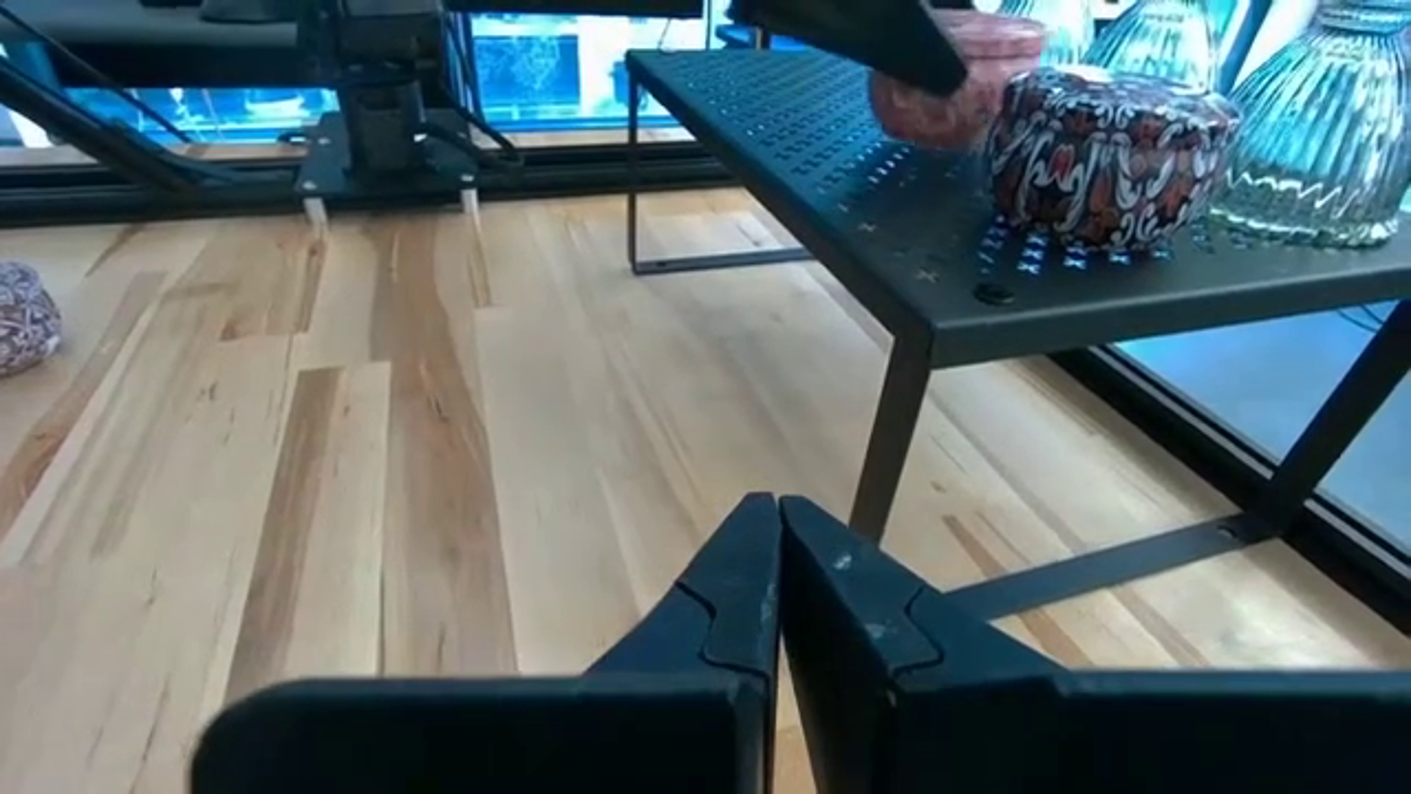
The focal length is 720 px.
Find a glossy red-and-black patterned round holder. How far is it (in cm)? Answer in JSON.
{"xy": [1110, 142], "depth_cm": 18.1}
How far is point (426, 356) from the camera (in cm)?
38.4
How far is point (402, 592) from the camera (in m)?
0.26
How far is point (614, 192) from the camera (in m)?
0.60
